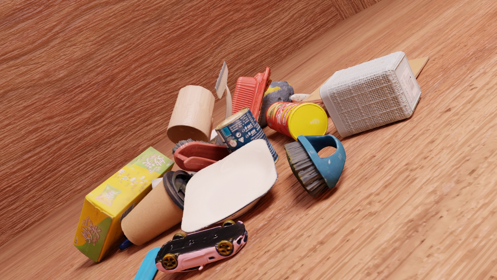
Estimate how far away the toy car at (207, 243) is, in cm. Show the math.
Opposite edges: (155, 260), (248, 236)
True size across the line of sight ~ 12.1 cm
Apparent size = sqrt((248 - 155)**2 + (260 - 236)**2) = 96 px
Focal length ~ 360 px
Depth = focal length * true size / apparent size = 360 * 12.1 / 96 = 45.4 cm
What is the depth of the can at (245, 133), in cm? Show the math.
Opposite edges: (241, 109), (275, 162)
True size across the line of sight ~ 11.5 cm
Apparent size = sqrt((275 - 241)**2 + (162 - 109)**2) = 63 px
Depth = focal length * true size / apparent size = 360 * 11.5 / 63 = 65.7 cm
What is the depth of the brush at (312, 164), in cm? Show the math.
Opposite edges: (315, 135), (315, 196)
True size across the line of sight ~ 8.1 cm
Apparent size = 196 - 135 = 61 px
Depth = focal length * true size / apparent size = 360 * 8.1 / 61 = 47.8 cm
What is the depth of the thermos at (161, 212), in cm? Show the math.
Opposite edges: (192, 175), (131, 242)
True size across the line of sight ~ 16.3 cm
Apparent size = sqrt((192 - 131)**2 + (242 - 175)**2) = 91 px
Depth = focal length * true size / apparent size = 360 * 16.3 / 91 = 64.5 cm
